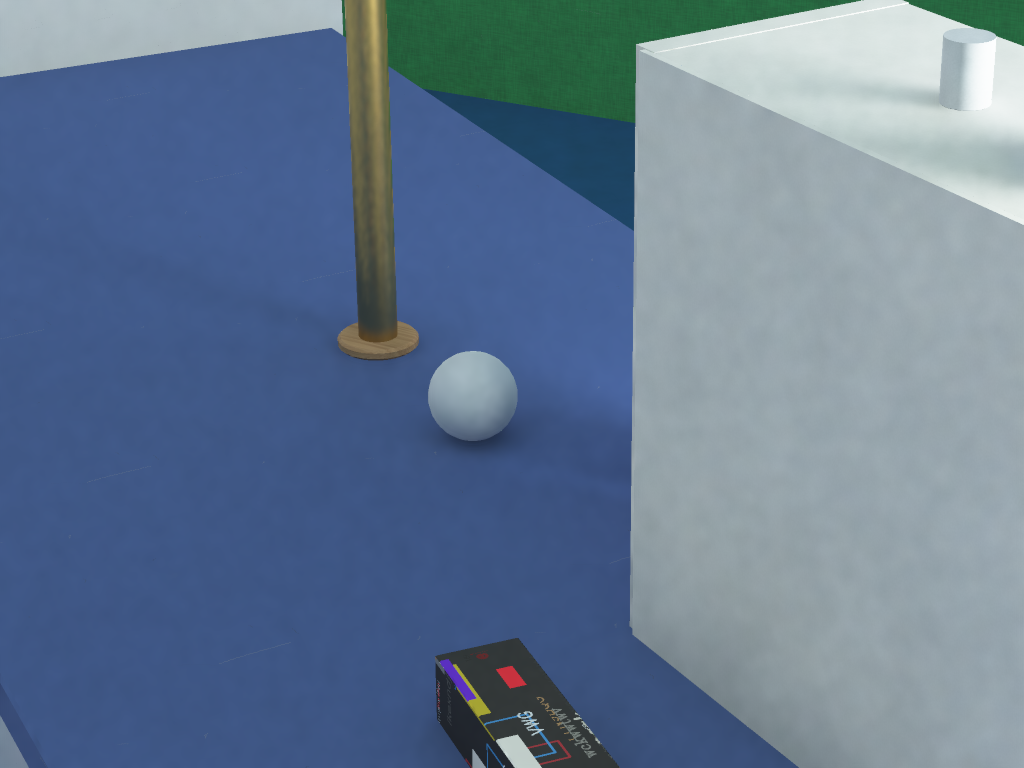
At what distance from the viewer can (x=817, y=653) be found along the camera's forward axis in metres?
1.154

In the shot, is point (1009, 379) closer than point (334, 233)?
Yes

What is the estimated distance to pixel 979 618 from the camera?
3.404 feet

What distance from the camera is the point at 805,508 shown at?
1135 mm

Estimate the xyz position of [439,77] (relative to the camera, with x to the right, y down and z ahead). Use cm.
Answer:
(-14.9, -62.9, 493.2)

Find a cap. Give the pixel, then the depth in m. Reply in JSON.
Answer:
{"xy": [967, 69], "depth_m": 1.073}

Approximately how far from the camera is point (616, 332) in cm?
167.7

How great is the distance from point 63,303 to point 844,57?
0.761m

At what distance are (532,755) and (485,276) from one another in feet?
2.251

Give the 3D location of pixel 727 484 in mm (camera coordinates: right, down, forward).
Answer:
(107, 50, 1190)

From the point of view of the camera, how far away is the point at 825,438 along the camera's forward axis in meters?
1.107

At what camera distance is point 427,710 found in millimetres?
1243

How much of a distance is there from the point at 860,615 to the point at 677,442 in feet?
0.502

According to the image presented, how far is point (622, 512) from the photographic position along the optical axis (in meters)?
1.437

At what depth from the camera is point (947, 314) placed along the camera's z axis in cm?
100.9

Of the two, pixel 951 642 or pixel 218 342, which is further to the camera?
pixel 218 342

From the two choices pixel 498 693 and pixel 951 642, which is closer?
pixel 951 642
